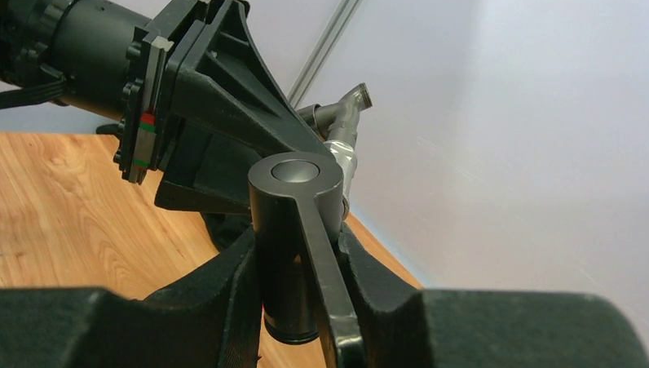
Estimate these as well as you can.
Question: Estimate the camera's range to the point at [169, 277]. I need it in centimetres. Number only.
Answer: 43.6

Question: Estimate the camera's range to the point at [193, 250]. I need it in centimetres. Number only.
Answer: 48.9

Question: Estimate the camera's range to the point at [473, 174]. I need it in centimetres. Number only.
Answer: 70.3

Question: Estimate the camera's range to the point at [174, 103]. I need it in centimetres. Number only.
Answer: 14.0

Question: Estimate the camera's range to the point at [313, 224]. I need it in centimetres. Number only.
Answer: 9.3

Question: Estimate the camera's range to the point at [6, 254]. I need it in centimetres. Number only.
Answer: 35.0

